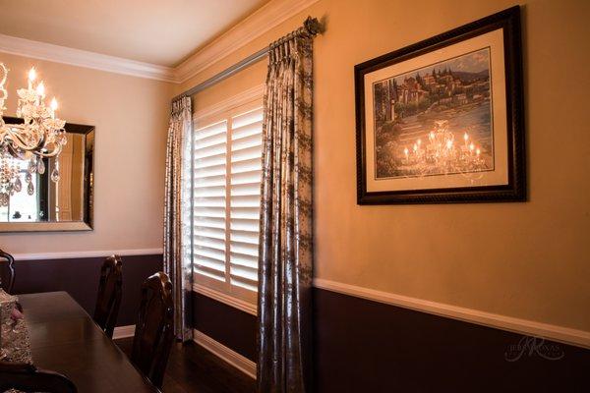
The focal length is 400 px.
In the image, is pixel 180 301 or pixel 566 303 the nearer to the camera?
pixel 566 303

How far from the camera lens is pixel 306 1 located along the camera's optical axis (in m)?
2.69

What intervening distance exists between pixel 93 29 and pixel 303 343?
3059 mm

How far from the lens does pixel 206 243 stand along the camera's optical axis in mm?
3791

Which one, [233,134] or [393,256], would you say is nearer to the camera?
[393,256]

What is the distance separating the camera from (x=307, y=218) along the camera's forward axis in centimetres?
257

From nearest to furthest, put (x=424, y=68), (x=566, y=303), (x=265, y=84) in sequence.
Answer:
(x=566, y=303)
(x=424, y=68)
(x=265, y=84)

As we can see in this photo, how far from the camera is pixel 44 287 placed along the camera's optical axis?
12.3 feet

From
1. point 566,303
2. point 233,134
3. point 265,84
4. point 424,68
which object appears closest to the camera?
point 566,303

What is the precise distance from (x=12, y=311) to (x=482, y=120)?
217cm

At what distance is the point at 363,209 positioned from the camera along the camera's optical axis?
2.27 meters

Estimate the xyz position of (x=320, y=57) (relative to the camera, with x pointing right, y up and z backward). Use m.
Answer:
(0.16, 0.90, -2.61)

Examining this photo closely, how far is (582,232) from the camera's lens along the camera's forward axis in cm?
146

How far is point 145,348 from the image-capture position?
1.69 m

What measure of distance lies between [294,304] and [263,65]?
183 cm

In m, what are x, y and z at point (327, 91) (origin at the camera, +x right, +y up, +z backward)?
(0.21, 0.66, -2.53)

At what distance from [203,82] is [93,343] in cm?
280

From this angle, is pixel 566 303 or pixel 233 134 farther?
pixel 233 134

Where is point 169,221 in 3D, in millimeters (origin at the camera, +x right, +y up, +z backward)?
(-1280, -256, -4113)

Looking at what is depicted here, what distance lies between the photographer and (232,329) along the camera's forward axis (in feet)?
11.2

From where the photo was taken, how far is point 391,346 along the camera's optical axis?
2084 mm

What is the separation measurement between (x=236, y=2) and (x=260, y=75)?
1.77ft

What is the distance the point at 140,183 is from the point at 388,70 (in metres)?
3.09
